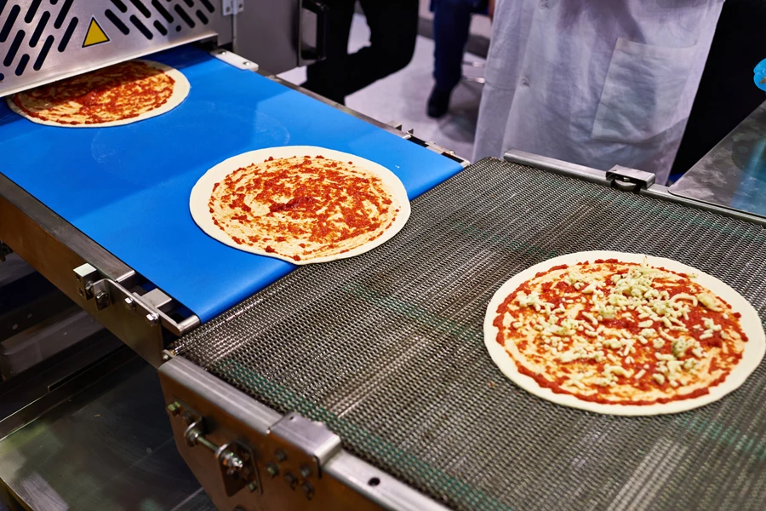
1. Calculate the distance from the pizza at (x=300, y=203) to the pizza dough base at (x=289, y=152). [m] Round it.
0.13 metres
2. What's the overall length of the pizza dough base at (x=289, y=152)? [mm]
298 millimetres
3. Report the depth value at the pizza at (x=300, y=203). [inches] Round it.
57 inches
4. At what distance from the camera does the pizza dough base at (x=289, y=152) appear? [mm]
1537 millimetres
